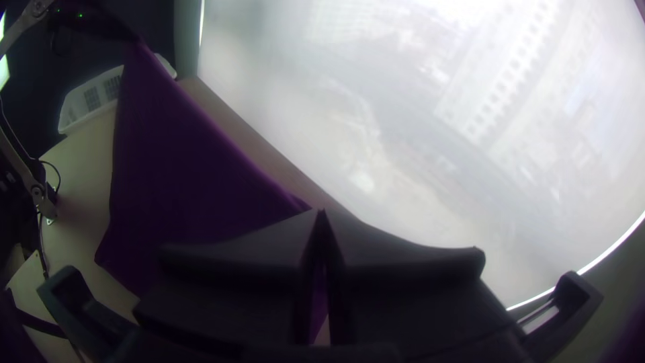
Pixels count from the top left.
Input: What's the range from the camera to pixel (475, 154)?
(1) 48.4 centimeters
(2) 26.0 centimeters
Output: 1
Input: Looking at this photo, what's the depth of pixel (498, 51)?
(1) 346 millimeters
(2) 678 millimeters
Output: 1
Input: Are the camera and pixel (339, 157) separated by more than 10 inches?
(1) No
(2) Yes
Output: 2
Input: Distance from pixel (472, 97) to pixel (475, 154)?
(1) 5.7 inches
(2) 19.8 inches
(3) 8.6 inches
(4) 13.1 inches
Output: 1
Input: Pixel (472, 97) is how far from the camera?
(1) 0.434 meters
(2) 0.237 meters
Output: 1
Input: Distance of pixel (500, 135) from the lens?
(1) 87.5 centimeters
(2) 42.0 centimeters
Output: 2
